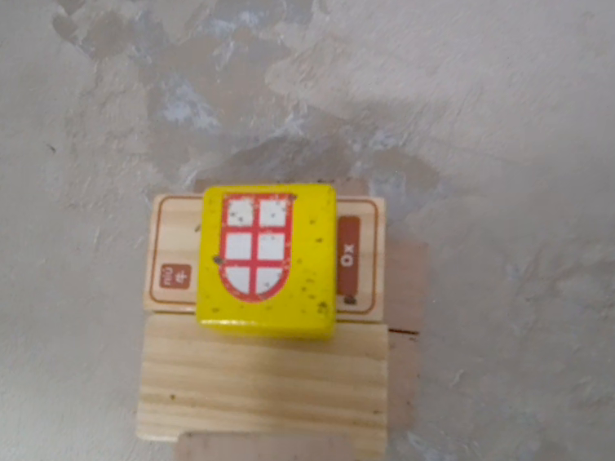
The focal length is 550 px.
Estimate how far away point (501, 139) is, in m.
0.176
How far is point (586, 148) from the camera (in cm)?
17.1
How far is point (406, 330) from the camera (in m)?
0.156
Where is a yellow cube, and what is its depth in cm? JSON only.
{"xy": [267, 227], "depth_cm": 11.6}
